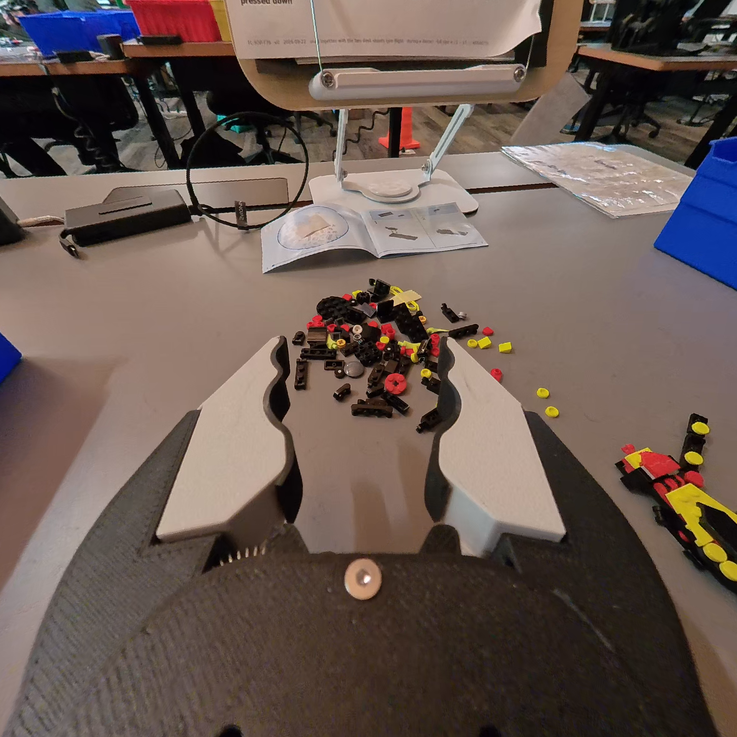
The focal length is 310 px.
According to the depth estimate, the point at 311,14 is 262 millimeters from the camera.
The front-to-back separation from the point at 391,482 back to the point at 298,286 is 125 millimeters.
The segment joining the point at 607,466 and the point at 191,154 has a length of 496 millimeters.
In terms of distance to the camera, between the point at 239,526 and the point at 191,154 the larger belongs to the point at 191,154.
